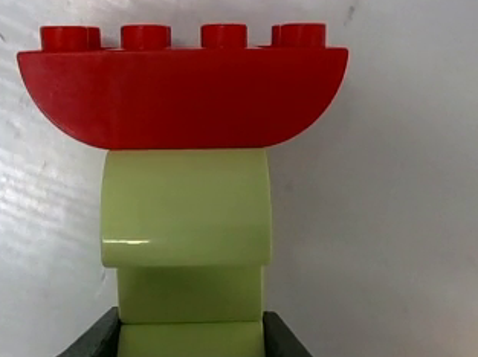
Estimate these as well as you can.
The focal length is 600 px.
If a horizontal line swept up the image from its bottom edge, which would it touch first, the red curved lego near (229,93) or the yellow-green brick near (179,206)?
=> The yellow-green brick.
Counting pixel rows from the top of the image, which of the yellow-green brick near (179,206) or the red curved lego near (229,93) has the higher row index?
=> The yellow-green brick.
